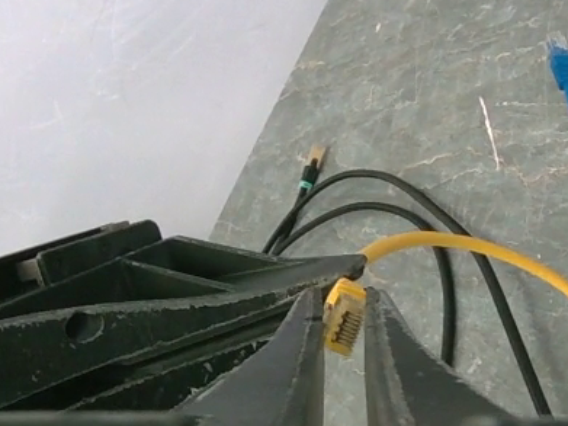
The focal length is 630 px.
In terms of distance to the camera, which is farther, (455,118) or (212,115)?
(212,115)

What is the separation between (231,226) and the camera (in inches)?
28.74

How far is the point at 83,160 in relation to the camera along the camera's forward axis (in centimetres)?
75.5

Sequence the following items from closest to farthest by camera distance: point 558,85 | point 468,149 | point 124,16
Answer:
point 558,85 < point 468,149 < point 124,16

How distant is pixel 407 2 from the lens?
57.8cm

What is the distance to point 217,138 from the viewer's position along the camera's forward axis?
2.617 feet

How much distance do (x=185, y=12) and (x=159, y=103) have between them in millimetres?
109

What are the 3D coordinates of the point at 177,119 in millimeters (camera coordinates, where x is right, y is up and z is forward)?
(-125, 111, 776)

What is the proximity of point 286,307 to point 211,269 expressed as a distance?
0.046 m

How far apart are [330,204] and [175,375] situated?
399 millimetres

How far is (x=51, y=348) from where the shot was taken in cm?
16.4

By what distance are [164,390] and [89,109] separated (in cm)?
61.9

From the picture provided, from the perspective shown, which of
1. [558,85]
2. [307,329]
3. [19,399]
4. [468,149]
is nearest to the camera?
[307,329]

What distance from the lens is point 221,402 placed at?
84 millimetres

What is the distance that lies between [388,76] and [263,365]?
0.495 m

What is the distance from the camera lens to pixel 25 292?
201 millimetres

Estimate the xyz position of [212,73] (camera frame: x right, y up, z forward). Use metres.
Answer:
(-0.083, 0.168, 0.774)

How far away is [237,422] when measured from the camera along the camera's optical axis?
0.074 m

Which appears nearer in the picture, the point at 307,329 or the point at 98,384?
the point at 307,329

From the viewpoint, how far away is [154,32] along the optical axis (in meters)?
0.739

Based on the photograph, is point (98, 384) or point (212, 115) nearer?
point (98, 384)

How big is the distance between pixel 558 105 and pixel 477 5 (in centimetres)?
14.8

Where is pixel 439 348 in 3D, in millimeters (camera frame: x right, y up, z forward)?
(98, -85, 386)
